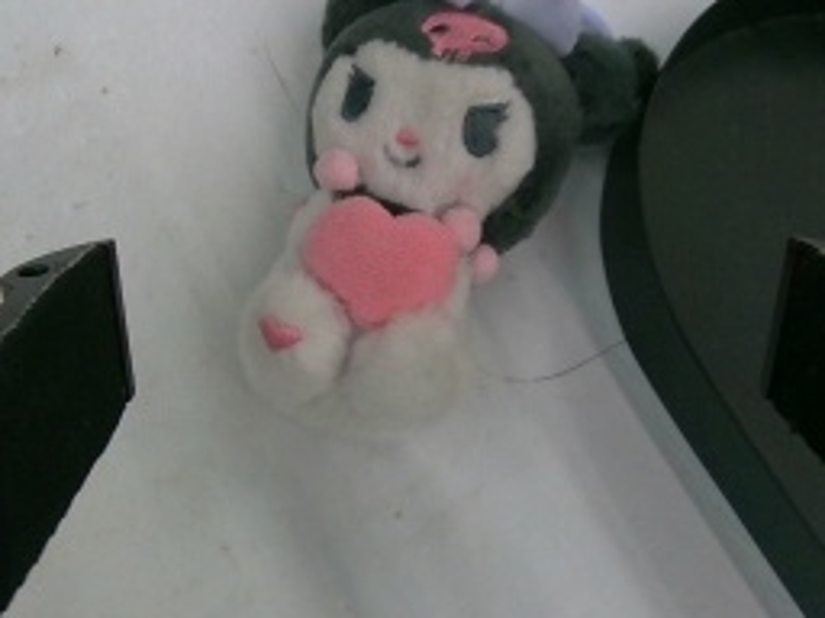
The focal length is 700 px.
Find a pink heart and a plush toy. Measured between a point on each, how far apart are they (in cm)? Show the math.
Pink heart: at (381, 259), depth ≈ 13.2 cm
Plush toy: at (478, 72), depth ≈ 14.5 cm
Gap across the image ≈ 4.3 cm
Depth gap = 14.5 − 13.2 = 1.3 cm
Distance = √(gap across the image² + depth gap²) = √(4.3² + 1.3²) = 4.5 cm
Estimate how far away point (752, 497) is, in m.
0.15
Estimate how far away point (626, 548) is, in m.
0.17
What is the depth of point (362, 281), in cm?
13.1
